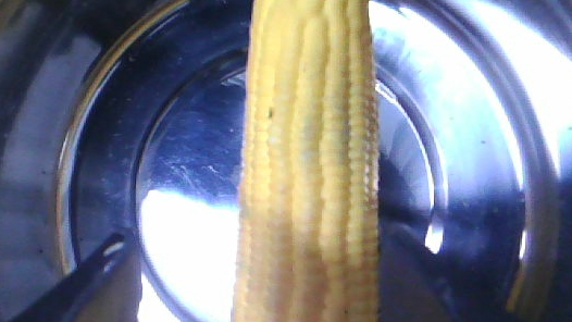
Wrist-cam up/down from the tool axis toward the pot at (78, 11) = up
Euclidean distance to the corn at (306, 283) from fingertips = 11 millimeters
the pot at (78, 11) lateral side relative to the gripper = left
the pot at (78, 11) forward offset from the fingertips along the gripper's pointing direction = 100 millimeters
